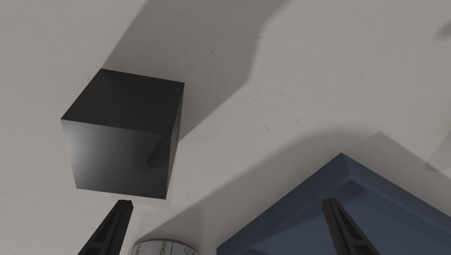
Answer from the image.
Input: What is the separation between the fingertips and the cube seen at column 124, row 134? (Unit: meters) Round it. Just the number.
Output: 0.05
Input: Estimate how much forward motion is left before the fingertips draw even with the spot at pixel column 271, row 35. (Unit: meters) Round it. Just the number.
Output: 0.05
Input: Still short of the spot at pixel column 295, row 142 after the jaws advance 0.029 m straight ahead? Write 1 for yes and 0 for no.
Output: 1
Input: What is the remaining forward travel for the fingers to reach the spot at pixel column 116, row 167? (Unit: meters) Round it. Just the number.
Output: 0.01
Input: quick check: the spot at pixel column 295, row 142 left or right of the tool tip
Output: right
